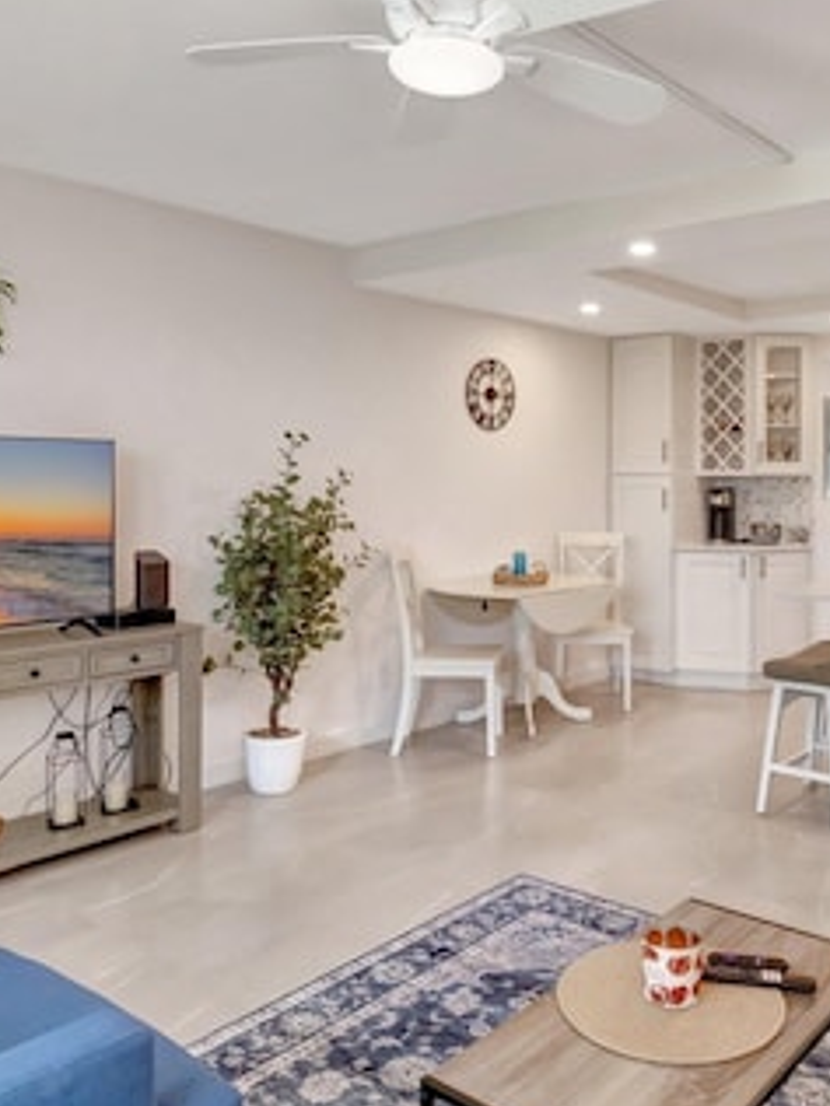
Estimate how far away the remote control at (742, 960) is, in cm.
179.4
